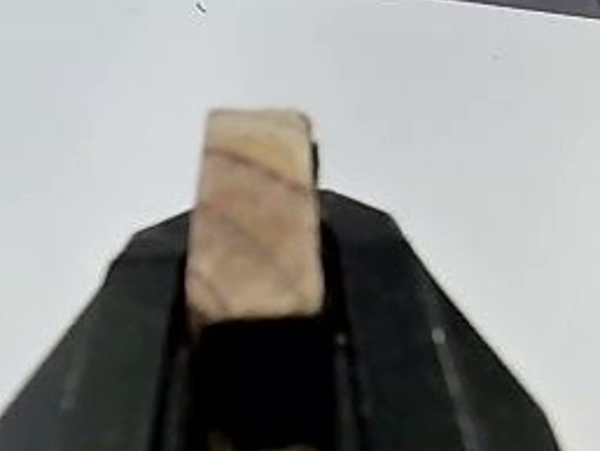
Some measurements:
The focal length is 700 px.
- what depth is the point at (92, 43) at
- 16.3 inches.
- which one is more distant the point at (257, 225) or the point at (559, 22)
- The point at (559, 22).
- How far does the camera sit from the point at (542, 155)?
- 14.1 inches.
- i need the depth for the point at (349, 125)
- 14.4 inches.
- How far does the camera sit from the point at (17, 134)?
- 13.4 inches.
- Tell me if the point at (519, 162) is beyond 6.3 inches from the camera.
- Yes.
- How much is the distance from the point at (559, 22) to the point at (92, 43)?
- 11.8 inches.
